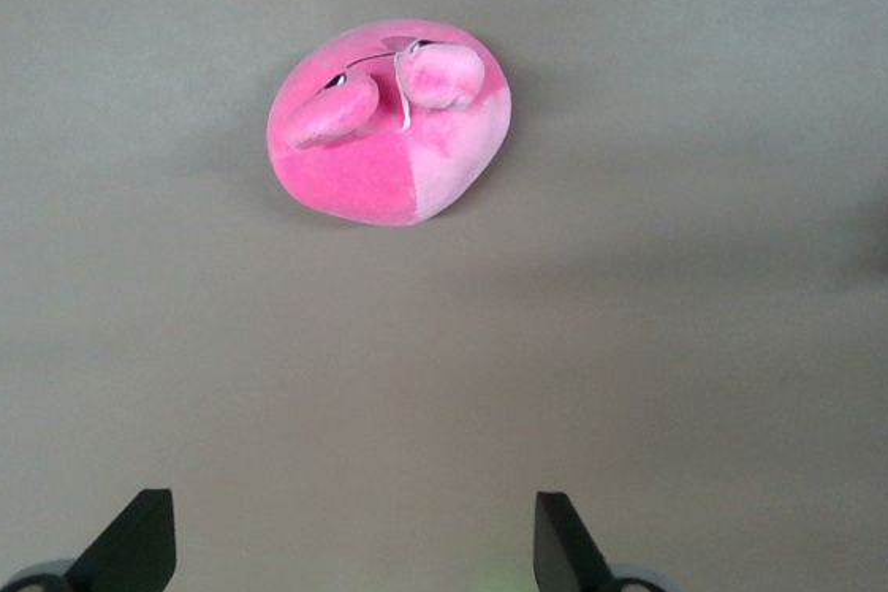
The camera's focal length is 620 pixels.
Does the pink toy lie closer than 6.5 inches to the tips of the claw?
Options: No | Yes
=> No
